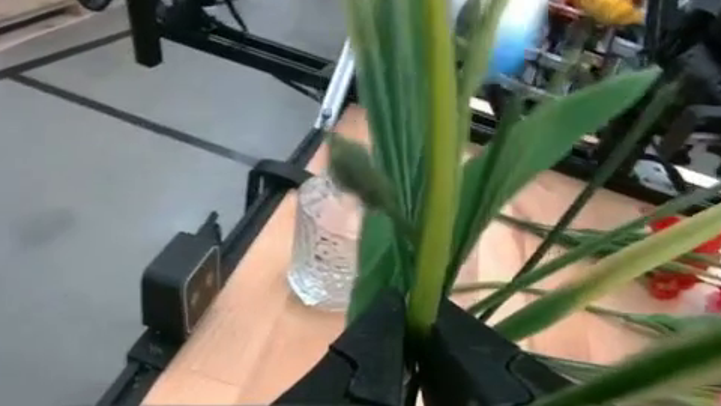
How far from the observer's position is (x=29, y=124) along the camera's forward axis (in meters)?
1.859

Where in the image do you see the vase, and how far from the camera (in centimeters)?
[328, 245], 31.7 centimeters

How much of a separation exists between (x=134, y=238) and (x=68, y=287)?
25.6 cm

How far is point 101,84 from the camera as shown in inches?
87.70

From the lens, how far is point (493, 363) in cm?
6.8

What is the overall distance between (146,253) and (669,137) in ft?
4.618

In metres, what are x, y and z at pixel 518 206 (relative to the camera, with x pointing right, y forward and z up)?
(0.174, 0.537, -0.005)

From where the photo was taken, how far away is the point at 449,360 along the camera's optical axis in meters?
0.073

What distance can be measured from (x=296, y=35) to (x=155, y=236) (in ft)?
6.865

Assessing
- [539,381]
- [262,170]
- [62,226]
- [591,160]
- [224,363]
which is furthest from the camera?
[62,226]

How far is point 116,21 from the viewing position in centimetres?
285.8

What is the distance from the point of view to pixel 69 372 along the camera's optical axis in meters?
1.122

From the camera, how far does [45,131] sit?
1.847m

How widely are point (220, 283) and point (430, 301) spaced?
0.268m

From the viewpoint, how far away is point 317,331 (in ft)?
1.072

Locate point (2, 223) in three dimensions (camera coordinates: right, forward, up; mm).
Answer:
(-1064, 1435, -61)

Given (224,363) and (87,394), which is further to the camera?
(87,394)

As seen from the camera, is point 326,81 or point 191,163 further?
point 191,163
